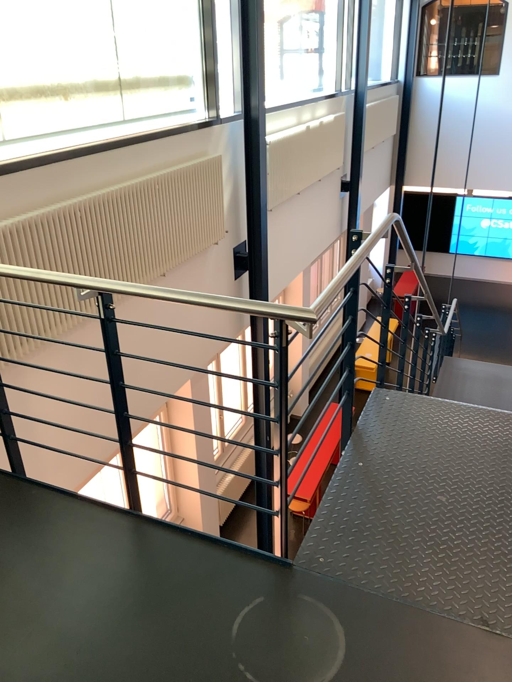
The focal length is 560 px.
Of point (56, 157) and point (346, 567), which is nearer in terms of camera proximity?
point (346, 567)

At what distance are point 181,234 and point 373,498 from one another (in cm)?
293

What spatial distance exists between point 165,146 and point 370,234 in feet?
8.41

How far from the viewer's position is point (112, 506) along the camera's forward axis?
2258mm

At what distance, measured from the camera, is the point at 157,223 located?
4238 mm

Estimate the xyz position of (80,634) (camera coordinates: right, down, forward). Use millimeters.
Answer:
(-545, 938, 1758)

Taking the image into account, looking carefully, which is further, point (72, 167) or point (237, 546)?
point (72, 167)

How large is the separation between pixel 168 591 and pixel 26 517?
72 centimetres

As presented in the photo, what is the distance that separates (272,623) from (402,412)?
53.0 inches

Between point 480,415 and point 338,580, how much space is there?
1274 mm

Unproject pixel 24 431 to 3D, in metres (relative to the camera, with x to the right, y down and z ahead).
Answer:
(-1.25, 0.53, 3.04)

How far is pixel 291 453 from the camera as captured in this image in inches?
80.6

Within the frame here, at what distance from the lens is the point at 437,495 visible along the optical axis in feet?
7.45

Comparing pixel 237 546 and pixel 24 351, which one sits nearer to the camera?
pixel 237 546

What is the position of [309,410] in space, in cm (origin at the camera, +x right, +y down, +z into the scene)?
(20, 29, 210)

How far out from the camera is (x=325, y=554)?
6.63 ft

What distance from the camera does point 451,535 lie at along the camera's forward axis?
2.08 meters

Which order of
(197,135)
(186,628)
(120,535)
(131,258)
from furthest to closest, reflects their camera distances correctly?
(197,135)
(131,258)
(120,535)
(186,628)

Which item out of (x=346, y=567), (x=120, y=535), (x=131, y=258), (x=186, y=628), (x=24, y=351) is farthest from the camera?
(x=131, y=258)

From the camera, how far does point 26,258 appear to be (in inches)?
121

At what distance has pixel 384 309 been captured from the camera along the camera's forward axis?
11.3ft

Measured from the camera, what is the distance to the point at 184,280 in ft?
15.4

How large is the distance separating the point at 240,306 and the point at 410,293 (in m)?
2.22
